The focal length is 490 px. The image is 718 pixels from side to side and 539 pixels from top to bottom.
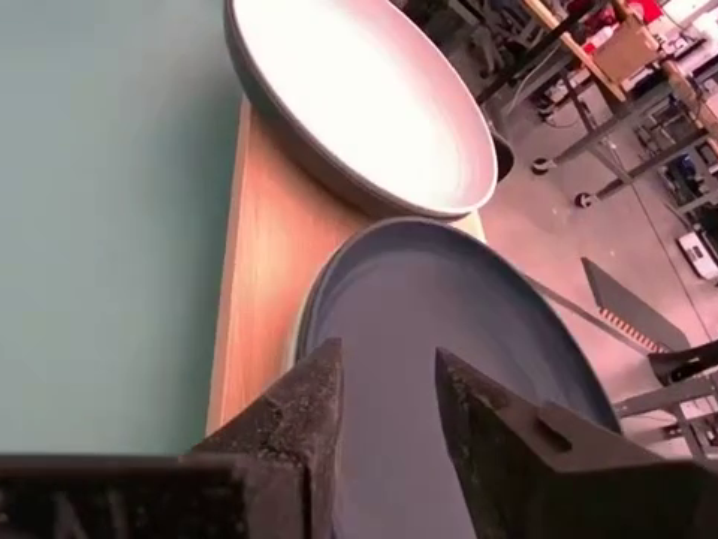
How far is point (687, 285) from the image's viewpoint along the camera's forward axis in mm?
4457

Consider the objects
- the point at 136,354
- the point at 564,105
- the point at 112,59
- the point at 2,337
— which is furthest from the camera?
the point at 564,105

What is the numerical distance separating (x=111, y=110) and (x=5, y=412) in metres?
0.15

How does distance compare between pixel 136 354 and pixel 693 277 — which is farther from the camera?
pixel 693 277

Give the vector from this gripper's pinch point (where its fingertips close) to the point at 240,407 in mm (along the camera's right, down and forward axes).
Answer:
(-46, 28, 54)

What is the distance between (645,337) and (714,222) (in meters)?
2.50

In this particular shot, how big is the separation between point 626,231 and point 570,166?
2.734 ft

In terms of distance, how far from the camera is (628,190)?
4614 mm

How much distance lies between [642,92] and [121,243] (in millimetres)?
3533

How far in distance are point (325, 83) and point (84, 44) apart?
0.442ft

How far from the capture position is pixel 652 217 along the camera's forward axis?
4.67 meters

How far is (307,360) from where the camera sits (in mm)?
92

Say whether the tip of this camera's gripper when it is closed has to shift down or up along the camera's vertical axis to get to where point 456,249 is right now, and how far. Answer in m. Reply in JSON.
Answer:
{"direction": "up", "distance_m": 0.030}

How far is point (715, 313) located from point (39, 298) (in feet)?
17.15

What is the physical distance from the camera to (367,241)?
0.693 feet

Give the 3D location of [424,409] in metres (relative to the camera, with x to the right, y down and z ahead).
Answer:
(0.028, 0.061, 0.211)

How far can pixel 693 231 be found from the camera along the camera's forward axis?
475.6 centimetres

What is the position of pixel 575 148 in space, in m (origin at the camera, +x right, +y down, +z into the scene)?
(1.418, -0.792, 3.247)

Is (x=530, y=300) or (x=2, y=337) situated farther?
(x=530, y=300)

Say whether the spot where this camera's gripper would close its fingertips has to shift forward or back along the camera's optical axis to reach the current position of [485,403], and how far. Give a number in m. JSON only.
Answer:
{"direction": "back", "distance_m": 0.033}

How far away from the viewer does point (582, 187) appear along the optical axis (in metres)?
3.75

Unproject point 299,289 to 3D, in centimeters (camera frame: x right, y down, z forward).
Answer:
(-2.6, 0.9, 20.8)

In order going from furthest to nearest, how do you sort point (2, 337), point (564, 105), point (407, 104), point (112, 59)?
1. point (564, 105)
2. point (407, 104)
3. point (112, 59)
4. point (2, 337)

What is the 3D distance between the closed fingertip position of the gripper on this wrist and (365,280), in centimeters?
10.7

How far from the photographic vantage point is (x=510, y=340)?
26.1 cm

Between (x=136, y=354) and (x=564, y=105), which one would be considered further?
(x=564, y=105)

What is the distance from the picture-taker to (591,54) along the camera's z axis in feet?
9.30
